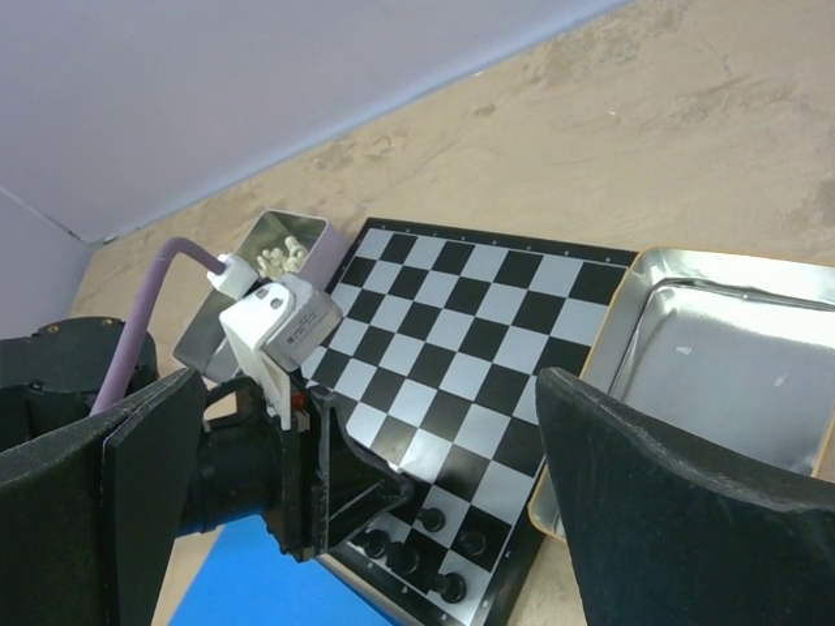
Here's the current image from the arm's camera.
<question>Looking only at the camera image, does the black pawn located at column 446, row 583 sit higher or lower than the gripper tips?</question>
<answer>Lower.</answer>
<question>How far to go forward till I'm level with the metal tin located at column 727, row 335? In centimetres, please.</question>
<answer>12.7 centimetres.</answer>
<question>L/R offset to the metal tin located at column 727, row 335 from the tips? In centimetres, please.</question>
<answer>21.7 centimetres to the right.</answer>
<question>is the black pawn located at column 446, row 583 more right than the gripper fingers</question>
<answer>Yep.</answer>
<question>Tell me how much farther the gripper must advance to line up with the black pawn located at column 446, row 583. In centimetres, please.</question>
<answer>0.6 centimetres.</answer>
